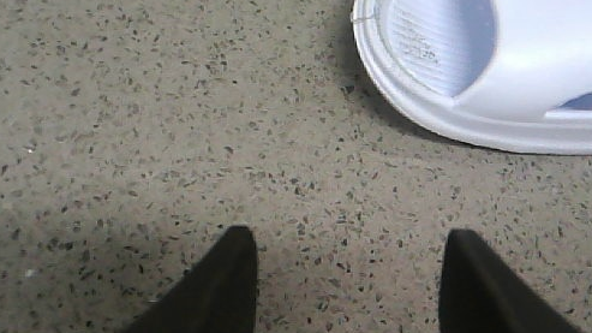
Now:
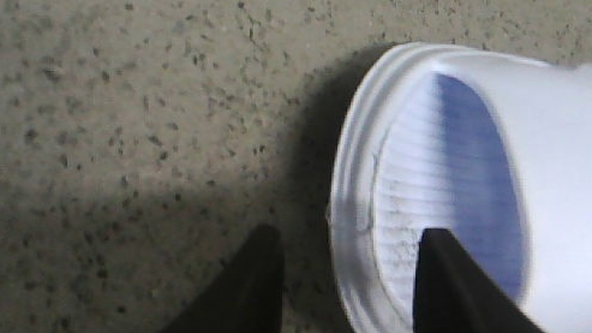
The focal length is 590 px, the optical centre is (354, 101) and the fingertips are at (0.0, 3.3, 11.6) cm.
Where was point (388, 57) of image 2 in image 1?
out of view
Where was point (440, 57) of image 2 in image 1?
out of view
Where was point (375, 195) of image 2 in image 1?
[385, 9]
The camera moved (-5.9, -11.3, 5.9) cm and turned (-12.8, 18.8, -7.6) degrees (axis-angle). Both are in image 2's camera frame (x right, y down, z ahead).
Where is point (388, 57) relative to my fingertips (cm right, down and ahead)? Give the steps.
Same point in image 1: out of view, so can't triangulate
Depth ≈ 17.9 cm
Right of the camera = (x − centre x) × depth ÷ focal length = (388 − 354) × 17.9 ÷ 590 = 1.0 cm
Down from the camera = (y − centre y) × depth ÷ focal length = (57 − 101) × 17.9 ÷ 590 = -1.3 cm
Offset = (right, down, depth) − fingertips = (1.0, -1.3, 17.9) − (0.0, 3.3, 11.6) = (1.0, -4.6, 6.3) cm
Between the fingers? no
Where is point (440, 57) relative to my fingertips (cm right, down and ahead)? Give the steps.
Same point in image 1: out of view, so can't triangulate
Depth ≈ 18.3 cm
Right of the camera = (x − centre x) × depth ÷ focal length = (440 − 354) × 18.3 ÷ 590 = 2.7 cm
Down from the camera = (y − centre y) × depth ÷ focal length = (57 − 101) × 18.3 ÷ 590 = -1.4 cm
Offset = (right, down, depth) − fingertips = (2.7, -1.4, 18.3) − (0.0, 3.3, 11.6) = (2.7, -4.7, 6.7) cm
Between the fingers? no
